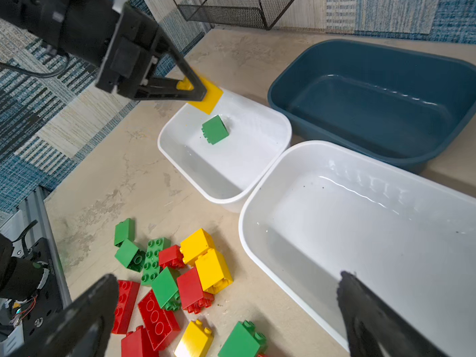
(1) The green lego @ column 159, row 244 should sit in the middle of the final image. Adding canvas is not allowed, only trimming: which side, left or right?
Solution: Right
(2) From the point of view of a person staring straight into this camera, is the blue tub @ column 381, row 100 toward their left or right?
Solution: Left
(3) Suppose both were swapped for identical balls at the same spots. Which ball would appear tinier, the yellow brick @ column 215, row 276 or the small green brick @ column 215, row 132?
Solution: The small green brick
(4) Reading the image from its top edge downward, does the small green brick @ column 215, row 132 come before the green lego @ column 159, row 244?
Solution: Yes
